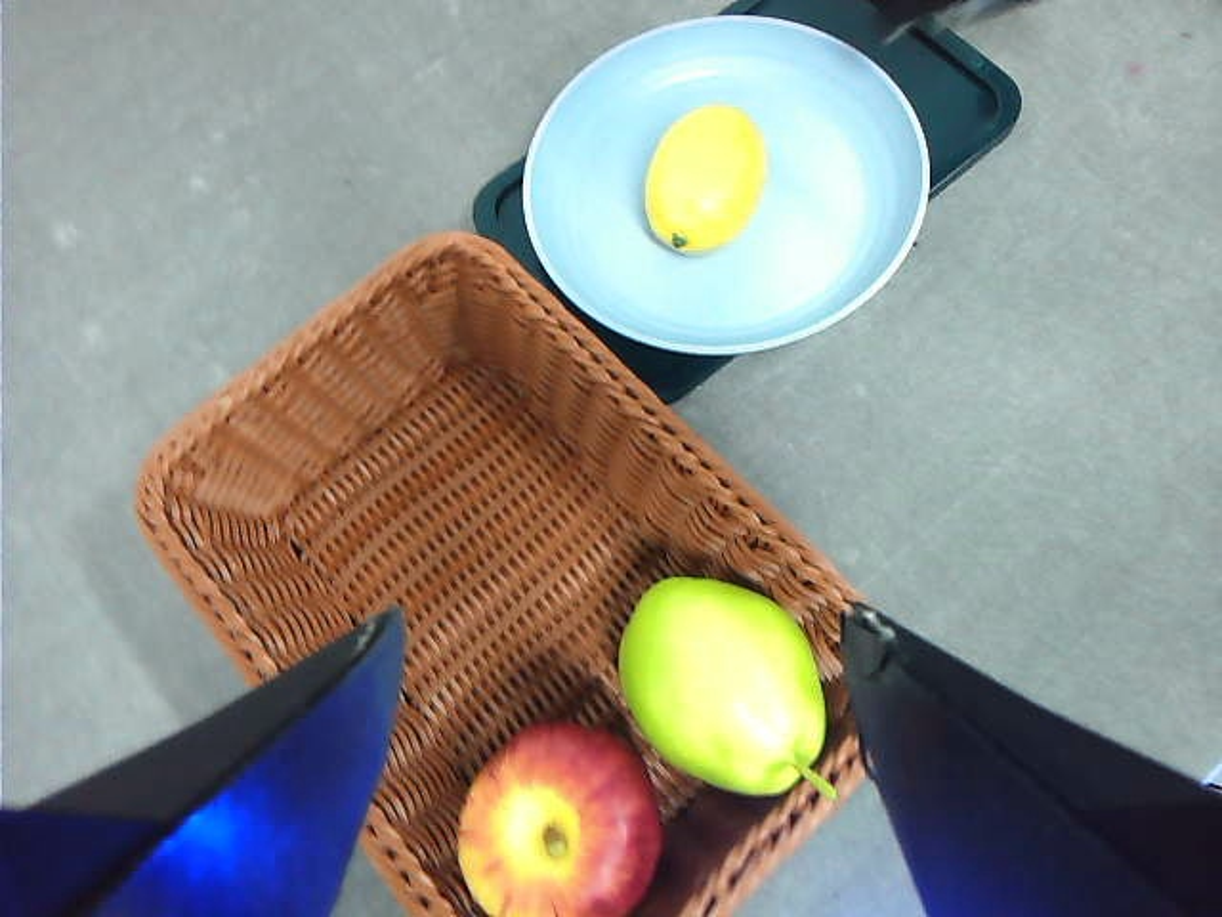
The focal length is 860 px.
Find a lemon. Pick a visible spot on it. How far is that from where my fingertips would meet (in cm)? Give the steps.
Where the fingertips would meet: at (625, 634), depth ≈ 13.3 cm
Lemon: at (707, 172), depth ≈ 42.5 cm
Ahead = object depth − fingertip depth = 42.5 − 13.3 = 29.2 cm
Right of the fingertips ≈ 4.0 cm
Down from the fingertips ≈ -16.7 cm
Straight-line distance = √(ahead² + right² + down²) = √(29.2² + 4.0² + (-16.7)²) = 33.9 cm
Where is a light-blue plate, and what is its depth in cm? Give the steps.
Position in the image: (829, 234)
Edges: (527, 224), (926, 145)
Size in the image = √((926 − 527)² + (224 − 145)²) = 407 px
Real size ≈ 20.3 cm
Distance from the camera = focal length × real size / size in the image = 860 × 20.3 / 407 = 42.9 cm
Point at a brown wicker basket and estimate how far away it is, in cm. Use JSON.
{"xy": [443, 453], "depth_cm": 42.4}
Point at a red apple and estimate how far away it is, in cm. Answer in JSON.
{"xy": [558, 826], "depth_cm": 30.4}
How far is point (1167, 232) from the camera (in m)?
0.436
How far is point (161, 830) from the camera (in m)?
0.055
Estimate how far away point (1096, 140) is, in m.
0.457
